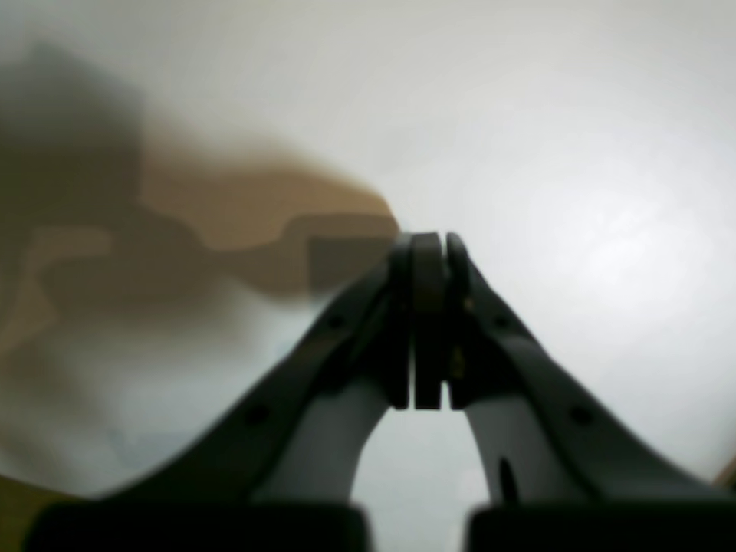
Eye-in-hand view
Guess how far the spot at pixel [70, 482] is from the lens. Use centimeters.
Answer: 16.1 centimeters.
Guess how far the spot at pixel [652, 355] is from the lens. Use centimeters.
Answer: 14.8 centimeters.
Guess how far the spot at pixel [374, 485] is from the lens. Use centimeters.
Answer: 16.7 centimeters.
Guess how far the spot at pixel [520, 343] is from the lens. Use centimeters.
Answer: 7.7 centimeters.
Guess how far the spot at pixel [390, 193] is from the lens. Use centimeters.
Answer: 12.6 centimeters.
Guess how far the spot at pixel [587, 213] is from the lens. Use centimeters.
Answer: 12.9 centimeters.
